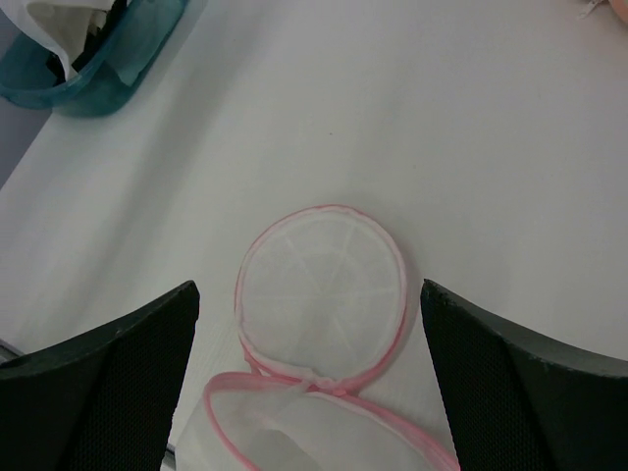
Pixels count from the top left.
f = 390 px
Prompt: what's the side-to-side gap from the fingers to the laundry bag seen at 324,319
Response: Just about 1.3 cm right.

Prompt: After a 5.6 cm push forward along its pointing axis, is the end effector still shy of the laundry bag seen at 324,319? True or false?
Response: true

